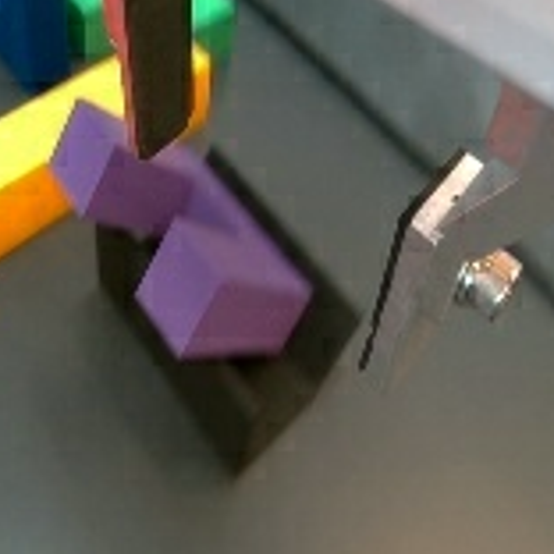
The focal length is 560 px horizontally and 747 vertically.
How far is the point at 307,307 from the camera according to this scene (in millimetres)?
304

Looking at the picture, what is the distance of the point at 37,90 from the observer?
0.381 meters

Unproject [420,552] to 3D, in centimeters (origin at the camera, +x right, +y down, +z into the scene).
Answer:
(7.1, 10.2, 27.4)

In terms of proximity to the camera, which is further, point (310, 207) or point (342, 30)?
point (342, 30)

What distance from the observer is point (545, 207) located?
0.338 feet

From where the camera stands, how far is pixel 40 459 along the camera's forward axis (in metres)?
0.255

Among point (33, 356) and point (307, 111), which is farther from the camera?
point (307, 111)

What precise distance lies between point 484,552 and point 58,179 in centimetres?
24.8

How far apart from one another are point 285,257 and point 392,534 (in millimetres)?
122

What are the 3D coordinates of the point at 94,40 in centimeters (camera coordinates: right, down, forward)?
(-13.3, -12.9, 40.5)

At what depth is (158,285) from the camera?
0.733 ft

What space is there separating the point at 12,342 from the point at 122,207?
8.7 centimetres

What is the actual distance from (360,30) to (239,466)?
28.5 cm

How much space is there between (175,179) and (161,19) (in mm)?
127

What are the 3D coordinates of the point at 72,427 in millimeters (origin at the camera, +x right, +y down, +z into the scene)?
(-102, 56, 267)

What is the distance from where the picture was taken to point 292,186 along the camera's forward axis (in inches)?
15.20

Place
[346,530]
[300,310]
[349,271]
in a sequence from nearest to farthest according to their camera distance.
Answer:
[346,530] < [300,310] < [349,271]

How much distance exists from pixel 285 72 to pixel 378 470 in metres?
0.255

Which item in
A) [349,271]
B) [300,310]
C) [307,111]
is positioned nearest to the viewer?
[300,310]

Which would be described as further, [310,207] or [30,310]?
[310,207]

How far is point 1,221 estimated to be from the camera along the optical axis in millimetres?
296

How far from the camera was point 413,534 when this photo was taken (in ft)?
0.913

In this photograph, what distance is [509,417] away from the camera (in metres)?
0.327
